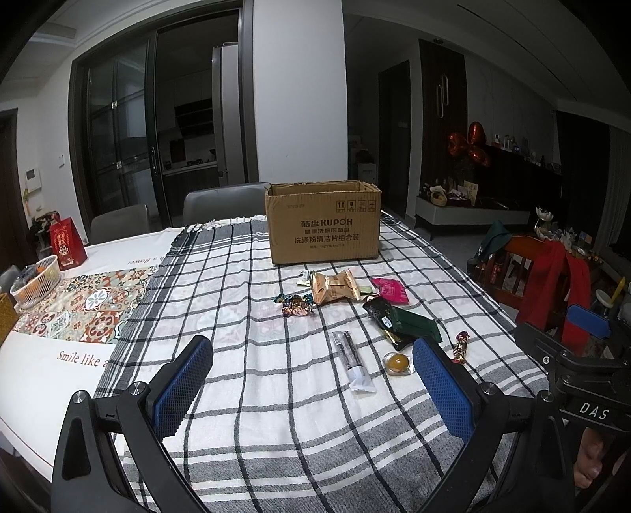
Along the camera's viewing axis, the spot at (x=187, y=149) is 3.2 metres out.
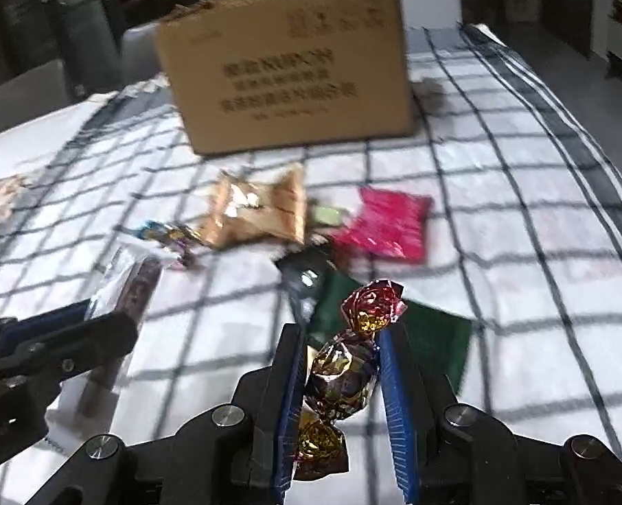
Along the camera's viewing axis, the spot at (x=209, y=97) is 0.4 metres out.
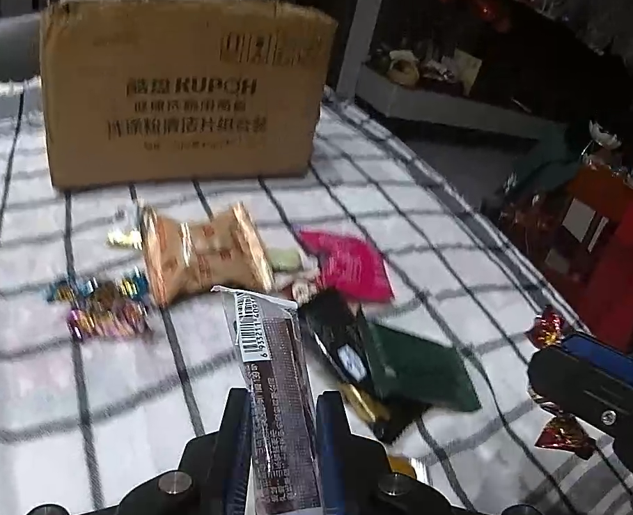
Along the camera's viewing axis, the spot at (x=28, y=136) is 0.4 metres out.
